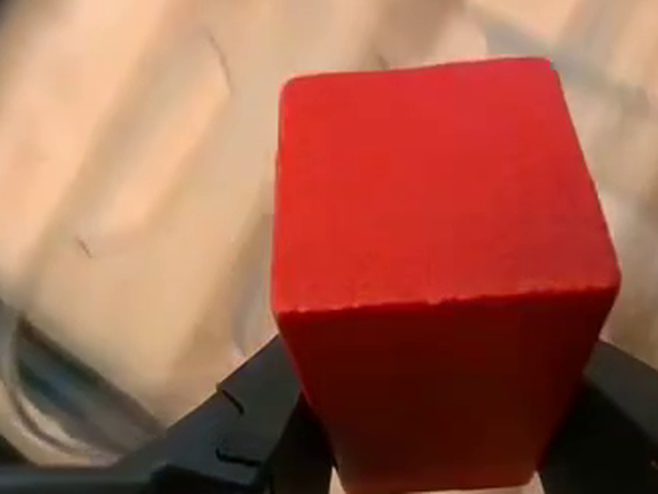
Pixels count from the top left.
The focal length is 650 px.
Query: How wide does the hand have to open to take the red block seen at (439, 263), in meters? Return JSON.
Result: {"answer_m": 0.030}
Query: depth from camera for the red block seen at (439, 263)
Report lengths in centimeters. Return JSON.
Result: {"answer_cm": 5.8}
